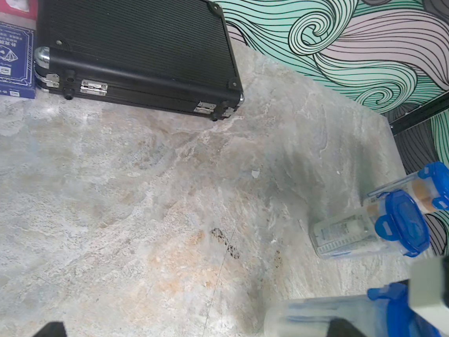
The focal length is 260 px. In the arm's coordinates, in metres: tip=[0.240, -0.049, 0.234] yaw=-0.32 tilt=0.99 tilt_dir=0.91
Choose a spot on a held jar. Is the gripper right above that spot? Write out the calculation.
Held jar: at (313, 326)
Spot straight below the gripper: (99, 318)
Offset right in the picture ≈ 0.196 m
Offset up in the picture ≈ -0.008 m
Picture right, in the arm's axes = (cos(yaw), sin(yaw)) = (cos(-0.32), sin(-0.32)) = (0.949, -0.315)
Picture up, in the arm's axes = (-sin(yaw), cos(yaw)) = (0.315, 0.949)
Move = offset right × picture right + offset up × picture up = 0.196 × (0.949, -0.315) + (-0.008) × (0.315, 0.949) = (0.183, -0.069) m
New position = tip + move = (0.240, -0.049) + (0.183, -0.069) = (0.423, -0.118) m
Distance to move = √(0.183² + (-0.069)²) = 0.196 m
Lined up (within 0.02 m)? 0.196 ≥ 0.02, so no
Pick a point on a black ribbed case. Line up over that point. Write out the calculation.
Black ribbed case: at (135, 42)
Spot straight below the gripper: (99, 318)
Offset right in the picture ≈ -0.010 m (measured parallel to the ground, though from here the point appears right of the landing spot)
Offset up in the picture ≈ 0.317 m
Picture right, in the arm's axes = (cos(yaw), sin(yaw)) = (cos(-0.32), sin(-0.32)) = (0.949, -0.315)
Picture up, in the arm's axes = (-sin(yaw), cos(yaw)) = (0.315, 0.949)
Move = offset right × picture right + offset up × picture up = -0.010 × (0.949, -0.315) + 0.317 × (0.315, 0.949) = (0.090, 0.304) m
New position = tip + move = (0.240, -0.049) + (0.090, 0.304) = (0.330, 0.255) m
Distance to move = √(0.090² + 0.304²) = 0.317 m
Lined up before moving (within 0.02 m)? 0.317 ≥ 0.02, so no
